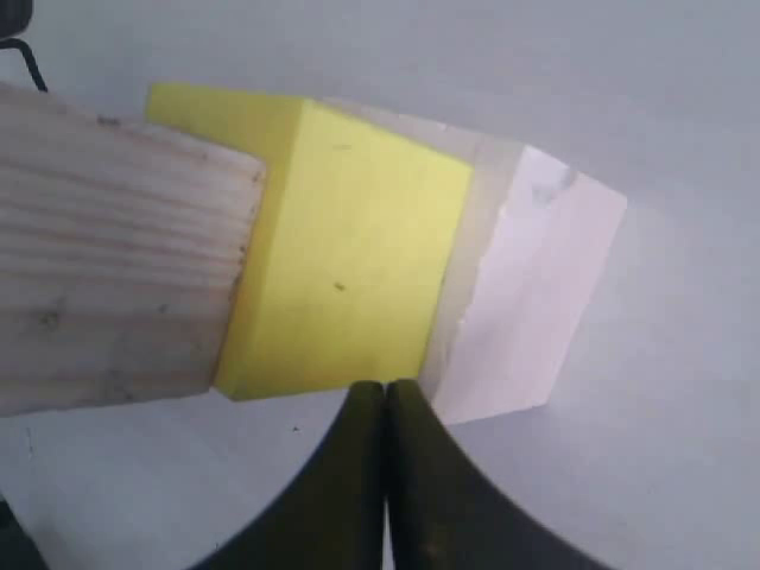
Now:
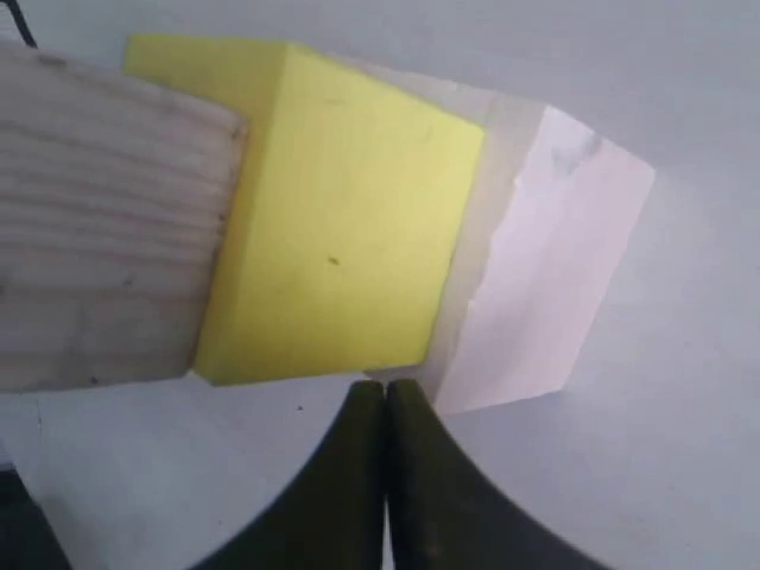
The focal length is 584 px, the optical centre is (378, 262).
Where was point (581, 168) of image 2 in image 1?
[558, 198]
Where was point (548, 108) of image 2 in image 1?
[527, 148]
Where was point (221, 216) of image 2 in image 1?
[242, 248]
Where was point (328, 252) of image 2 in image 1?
[335, 278]
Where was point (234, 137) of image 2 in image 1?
[255, 180]
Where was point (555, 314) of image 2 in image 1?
[538, 331]
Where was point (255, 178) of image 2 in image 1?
[274, 215]
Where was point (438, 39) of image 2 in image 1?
[424, 76]
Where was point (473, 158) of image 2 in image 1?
[461, 192]
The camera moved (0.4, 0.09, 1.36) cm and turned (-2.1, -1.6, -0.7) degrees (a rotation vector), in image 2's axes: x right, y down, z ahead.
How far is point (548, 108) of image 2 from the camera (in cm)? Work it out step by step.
In image 1: (527, 148)
Lens distortion: small
Without the rotation = (527, 148) rotated by (2.1, 1.6, 0.7) degrees = (547, 127)
Parallax in y = 127 - 108 = 19 px
Pixels from centre = 127 - 262 = -135 px
Depth = (focal length * move down - pixels from centre * move ahead) / parallax = (584 * 0.09 - (-135) * 1.36) / 19 = (52.56 - (-183.6)) / 19 = 236.16 / 19 = 12.4 cm
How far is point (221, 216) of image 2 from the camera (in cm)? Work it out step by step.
In image 1: (242, 248)
Lens distortion: small
Without the rotation = (242, 248) rotated by (2.1, 1.6, 0.7) degrees = (259, 225)
Parallax in x = 259 - 221 = 38 px
Pixels from centre = 259 - 378 = -119 px
Depth = (focal length * move right - pixels from centre * move ahead) / parallax = (584 * 0.4 - (-119) * 1.36) / 38 = (233.6 - (-161.84)) / 38 = 395.44 / 38 = 10.4 cm
